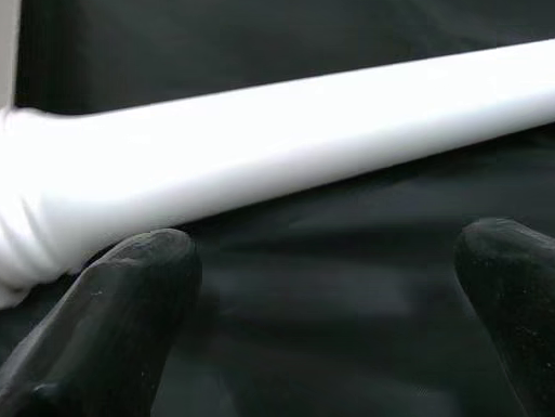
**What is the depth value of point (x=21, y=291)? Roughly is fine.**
5 inches.

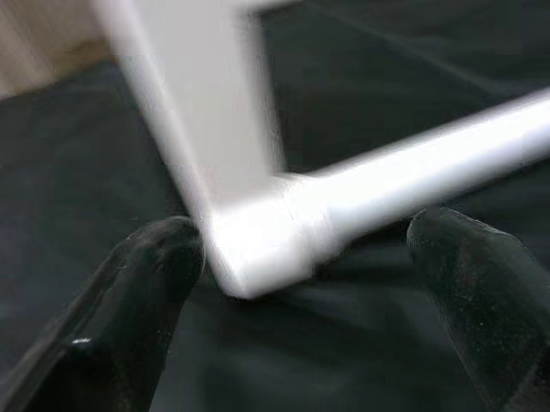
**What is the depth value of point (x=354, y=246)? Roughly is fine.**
7 inches.

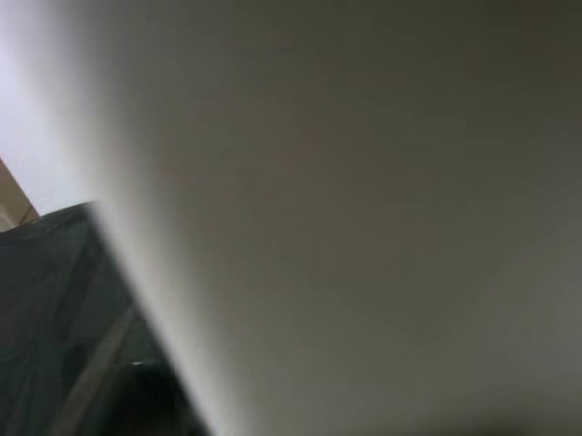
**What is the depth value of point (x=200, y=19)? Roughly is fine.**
4 inches.

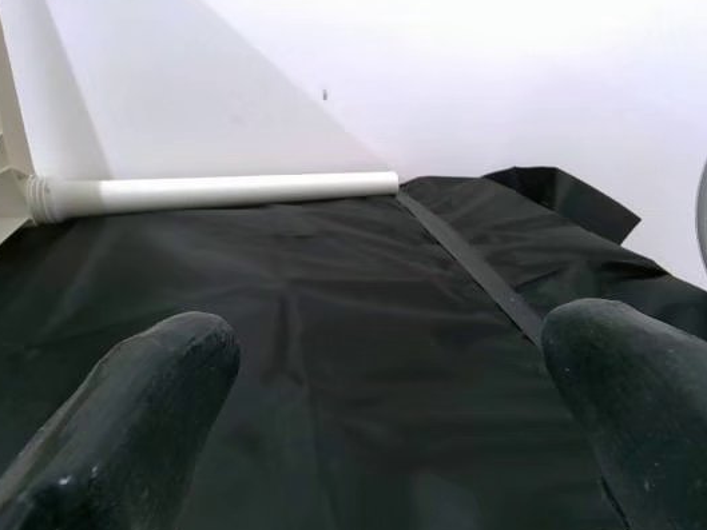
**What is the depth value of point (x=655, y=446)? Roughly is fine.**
3 inches.

